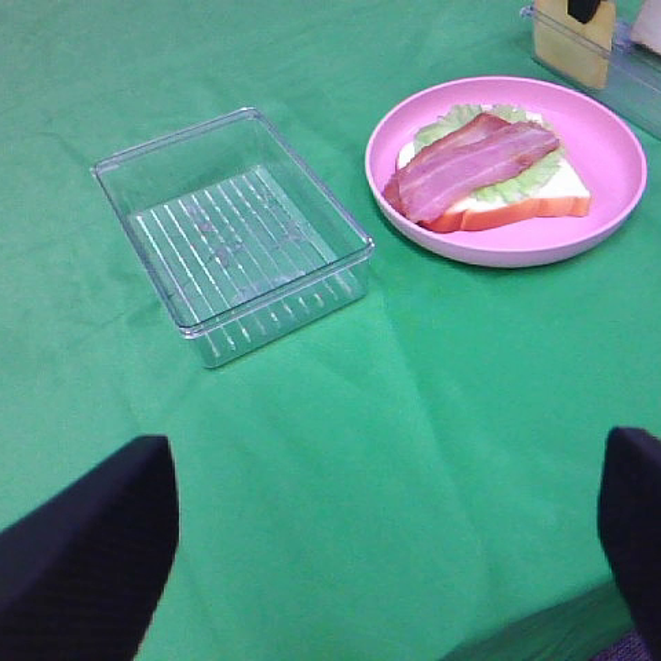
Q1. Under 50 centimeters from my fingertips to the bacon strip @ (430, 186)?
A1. yes

